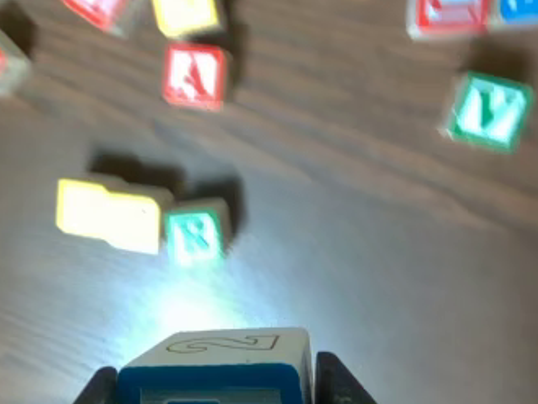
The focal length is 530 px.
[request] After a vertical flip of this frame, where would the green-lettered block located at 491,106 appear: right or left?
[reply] right
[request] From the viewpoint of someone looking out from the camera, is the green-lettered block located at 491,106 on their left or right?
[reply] right
